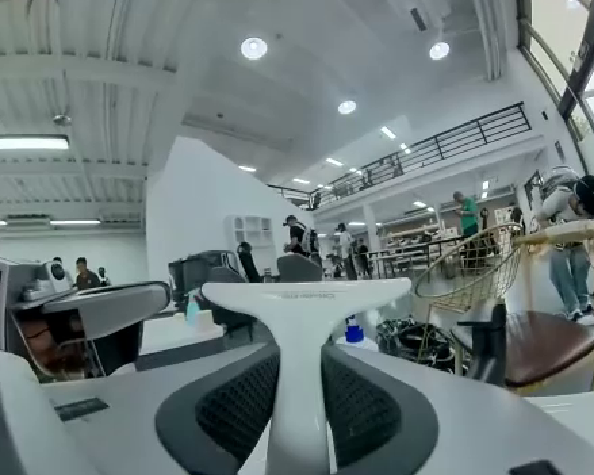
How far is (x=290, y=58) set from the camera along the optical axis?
13.270 ft

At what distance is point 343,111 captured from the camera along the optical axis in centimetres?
506.4

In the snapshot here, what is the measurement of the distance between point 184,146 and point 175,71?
2360 mm

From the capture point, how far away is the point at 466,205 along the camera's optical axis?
3091 mm

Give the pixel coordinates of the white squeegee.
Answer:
(301, 299)

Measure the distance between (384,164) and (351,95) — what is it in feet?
7.70

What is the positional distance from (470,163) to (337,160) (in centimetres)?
503.6

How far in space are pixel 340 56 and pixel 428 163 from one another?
3.67m

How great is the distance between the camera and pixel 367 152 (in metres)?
7.43

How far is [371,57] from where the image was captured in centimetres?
398.5

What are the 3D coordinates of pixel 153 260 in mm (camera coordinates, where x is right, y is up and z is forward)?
(-1912, -302, 2407)

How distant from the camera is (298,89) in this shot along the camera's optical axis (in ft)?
16.66

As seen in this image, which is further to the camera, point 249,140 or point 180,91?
point 249,140

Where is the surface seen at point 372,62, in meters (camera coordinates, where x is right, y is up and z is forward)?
(1.924, 4.549, 4.147)

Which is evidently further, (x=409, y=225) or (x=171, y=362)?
(x=409, y=225)

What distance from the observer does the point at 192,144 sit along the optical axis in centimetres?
368.3

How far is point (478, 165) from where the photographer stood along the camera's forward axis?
3.79 m

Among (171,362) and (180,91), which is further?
(180,91)
